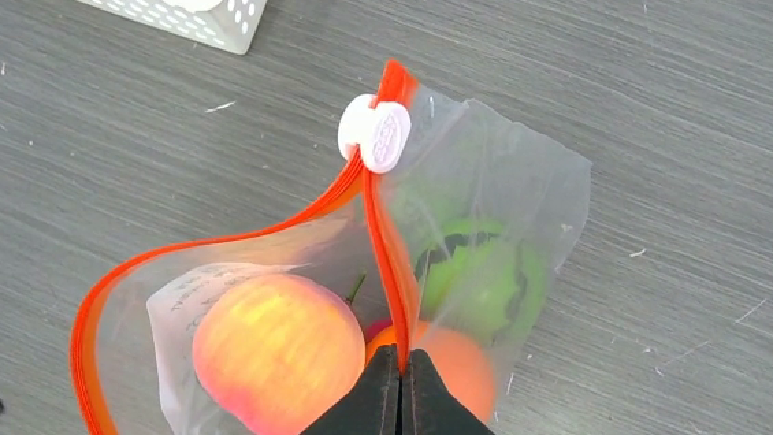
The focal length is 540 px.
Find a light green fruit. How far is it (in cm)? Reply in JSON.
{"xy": [485, 281], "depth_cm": 40.4}
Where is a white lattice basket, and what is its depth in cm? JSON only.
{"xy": [207, 0], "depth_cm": 34.0}
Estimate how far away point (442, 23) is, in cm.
41.7
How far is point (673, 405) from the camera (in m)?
0.40
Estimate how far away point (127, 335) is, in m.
0.42
